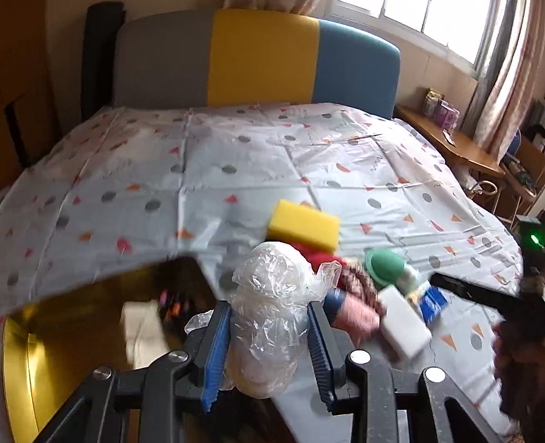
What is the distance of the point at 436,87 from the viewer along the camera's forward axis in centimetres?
116.0

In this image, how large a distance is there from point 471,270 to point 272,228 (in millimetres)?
421

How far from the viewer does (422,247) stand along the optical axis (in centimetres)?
42.8

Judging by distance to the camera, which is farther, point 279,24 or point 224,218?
point 279,24

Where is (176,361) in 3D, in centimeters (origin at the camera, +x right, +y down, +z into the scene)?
(-3.0, 4.3, 6.8)

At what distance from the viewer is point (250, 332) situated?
0.350 ft

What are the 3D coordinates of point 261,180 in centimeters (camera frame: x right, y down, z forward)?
(-2.2, -8.0, 49.6)

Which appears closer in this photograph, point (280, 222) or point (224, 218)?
point (280, 222)

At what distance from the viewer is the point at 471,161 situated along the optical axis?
2.791ft

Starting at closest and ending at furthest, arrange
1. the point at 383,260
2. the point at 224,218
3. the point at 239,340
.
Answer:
1. the point at 239,340
2. the point at 383,260
3. the point at 224,218

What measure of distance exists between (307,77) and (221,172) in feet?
1.96

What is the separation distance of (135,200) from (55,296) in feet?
0.74

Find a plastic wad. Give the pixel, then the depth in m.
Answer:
[269, 323], 0.108 m

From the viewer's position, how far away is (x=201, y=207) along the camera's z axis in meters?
0.41

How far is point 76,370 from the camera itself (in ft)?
0.63

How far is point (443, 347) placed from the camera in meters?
0.28

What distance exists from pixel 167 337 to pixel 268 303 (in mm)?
182

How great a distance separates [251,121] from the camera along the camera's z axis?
0.73 m
